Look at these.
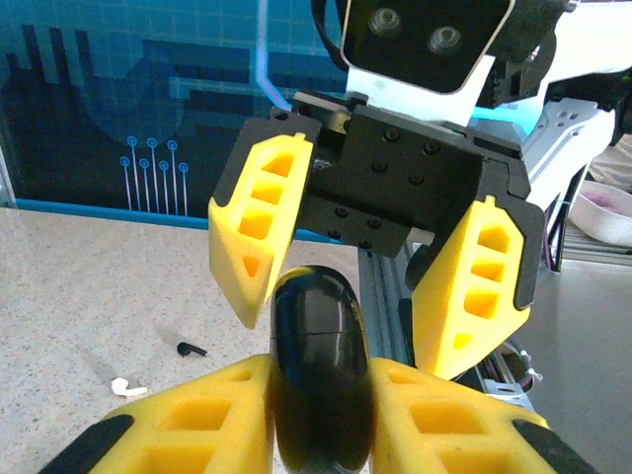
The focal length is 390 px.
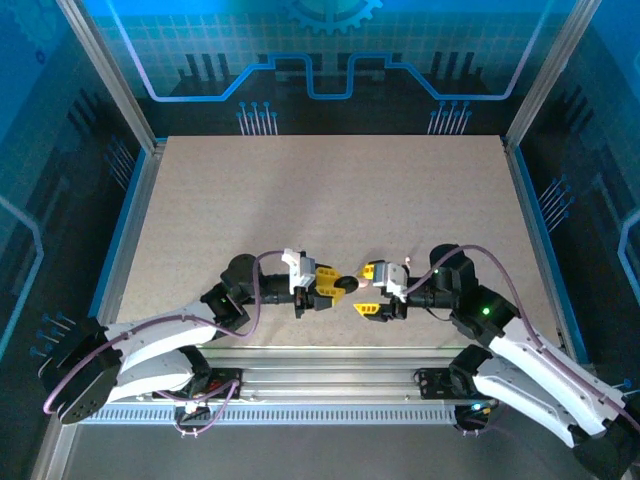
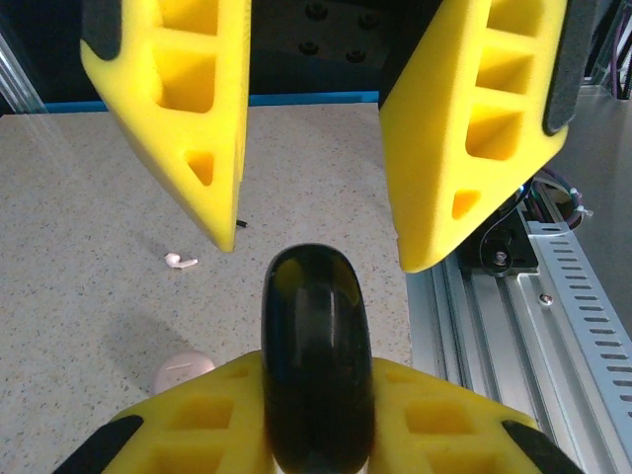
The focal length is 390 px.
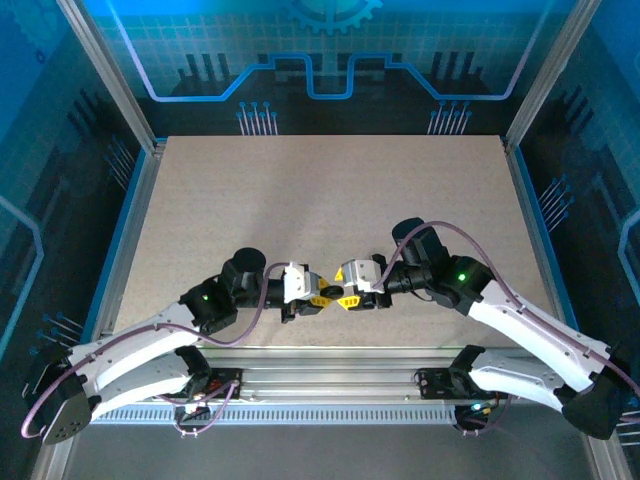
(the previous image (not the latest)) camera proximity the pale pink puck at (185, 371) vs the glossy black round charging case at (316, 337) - the glossy black round charging case
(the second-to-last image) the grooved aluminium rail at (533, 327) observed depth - 0.32 m
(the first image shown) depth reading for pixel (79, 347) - 0.41 m
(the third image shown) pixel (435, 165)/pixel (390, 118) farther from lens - pixel (390, 118)
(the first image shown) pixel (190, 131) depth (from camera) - 0.66 m
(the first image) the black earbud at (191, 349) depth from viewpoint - 0.41 m
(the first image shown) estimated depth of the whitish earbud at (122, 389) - 0.36 m
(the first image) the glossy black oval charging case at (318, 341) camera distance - 0.07 m
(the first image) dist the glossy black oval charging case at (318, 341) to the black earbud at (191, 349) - 0.38 m
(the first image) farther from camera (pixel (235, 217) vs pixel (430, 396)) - pixel (235, 217)
